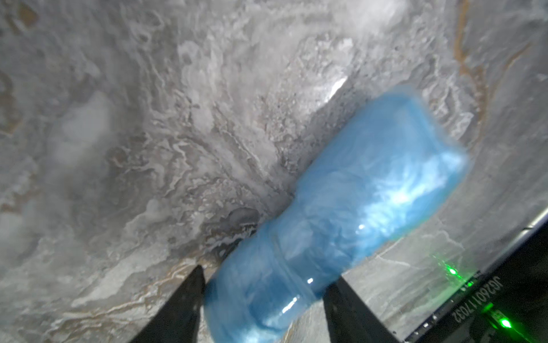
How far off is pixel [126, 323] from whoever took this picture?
The depth is 11.9 centimetres.

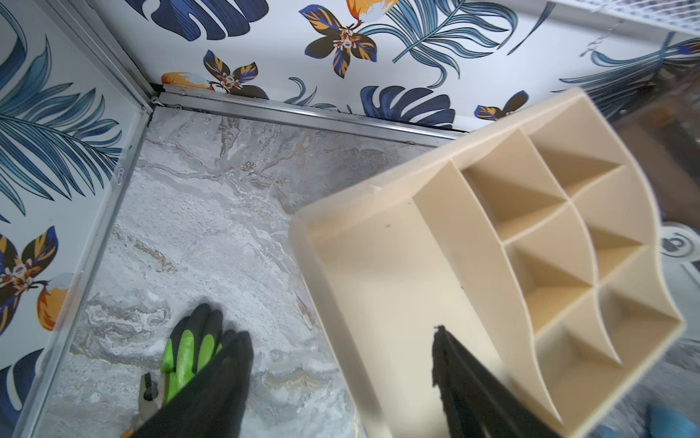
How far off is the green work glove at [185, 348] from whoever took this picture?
The depth is 30.6 centimetres.

